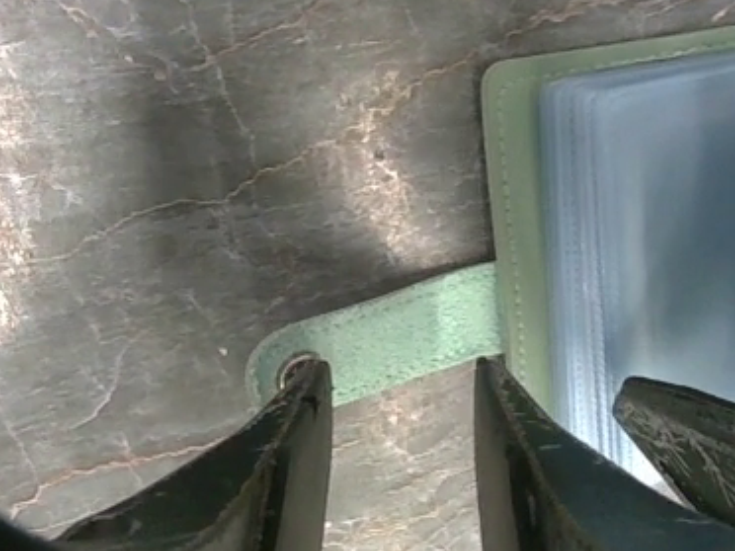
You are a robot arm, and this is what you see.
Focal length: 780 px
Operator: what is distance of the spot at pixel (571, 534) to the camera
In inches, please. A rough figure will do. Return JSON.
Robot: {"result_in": 3}
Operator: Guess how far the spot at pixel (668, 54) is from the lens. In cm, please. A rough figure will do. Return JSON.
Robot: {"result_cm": 16}
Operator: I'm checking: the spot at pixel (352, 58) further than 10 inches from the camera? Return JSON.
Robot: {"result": false}
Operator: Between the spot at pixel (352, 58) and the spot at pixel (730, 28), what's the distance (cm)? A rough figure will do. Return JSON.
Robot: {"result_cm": 8}
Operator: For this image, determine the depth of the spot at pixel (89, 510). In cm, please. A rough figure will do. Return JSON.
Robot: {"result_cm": 16}
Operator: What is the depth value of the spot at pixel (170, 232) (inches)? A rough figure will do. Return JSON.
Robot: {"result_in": 6}
